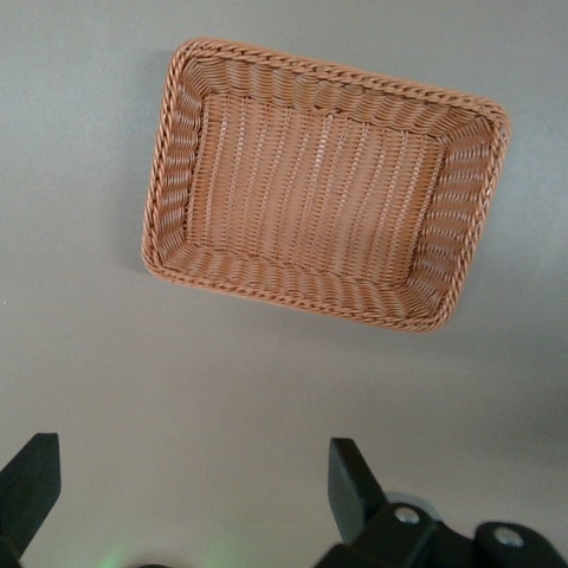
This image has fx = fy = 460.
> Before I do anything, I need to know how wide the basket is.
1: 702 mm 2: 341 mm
2
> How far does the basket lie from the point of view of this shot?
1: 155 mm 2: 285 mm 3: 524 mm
3
